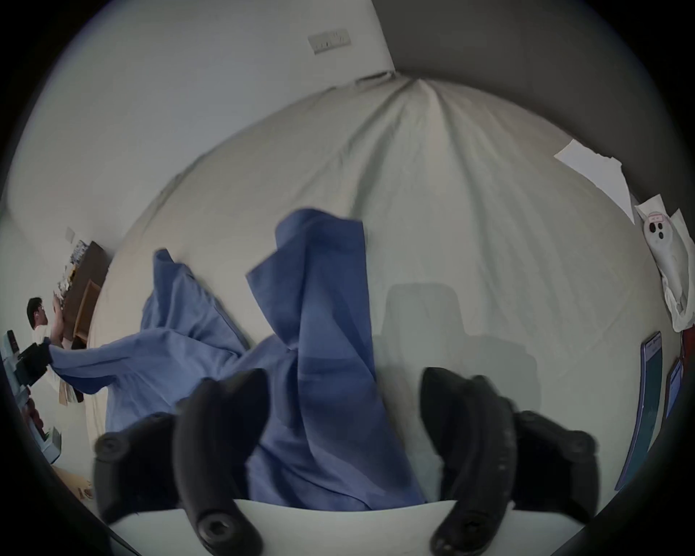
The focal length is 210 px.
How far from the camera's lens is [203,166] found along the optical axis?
534 millimetres

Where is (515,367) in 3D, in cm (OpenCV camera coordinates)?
(10.3, 5.4, 9.1)

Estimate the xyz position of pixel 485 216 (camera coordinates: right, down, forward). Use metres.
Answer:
(0.115, -0.052, 0.141)

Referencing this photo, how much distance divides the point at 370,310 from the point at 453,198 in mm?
123

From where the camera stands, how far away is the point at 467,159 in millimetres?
177

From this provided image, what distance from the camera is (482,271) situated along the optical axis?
12.4 cm

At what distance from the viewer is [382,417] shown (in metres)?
0.104

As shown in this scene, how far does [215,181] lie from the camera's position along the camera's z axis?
37.6 cm

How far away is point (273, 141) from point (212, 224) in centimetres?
24.7

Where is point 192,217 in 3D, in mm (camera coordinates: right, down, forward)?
(-312, -122, 325)

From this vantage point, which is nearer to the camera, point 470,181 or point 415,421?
point 415,421

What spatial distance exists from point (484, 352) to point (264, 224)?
241mm

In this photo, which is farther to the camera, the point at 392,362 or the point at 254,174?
the point at 254,174

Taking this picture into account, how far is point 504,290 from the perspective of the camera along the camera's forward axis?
0.113 metres

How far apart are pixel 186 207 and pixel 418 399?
0.568 meters

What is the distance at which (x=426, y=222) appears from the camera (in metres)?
0.156

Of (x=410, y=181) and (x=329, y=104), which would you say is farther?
(x=329, y=104)

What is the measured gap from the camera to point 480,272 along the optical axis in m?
0.124

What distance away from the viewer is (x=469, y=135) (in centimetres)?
19.8

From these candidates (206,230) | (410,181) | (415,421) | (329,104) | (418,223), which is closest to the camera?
(415,421)

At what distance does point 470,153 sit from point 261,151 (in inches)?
15.54

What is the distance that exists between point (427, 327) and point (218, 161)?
690mm

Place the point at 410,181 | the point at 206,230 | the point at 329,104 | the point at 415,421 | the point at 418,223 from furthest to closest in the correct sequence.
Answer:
the point at 329,104, the point at 206,230, the point at 410,181, the point at 418,223, the point at 415,421
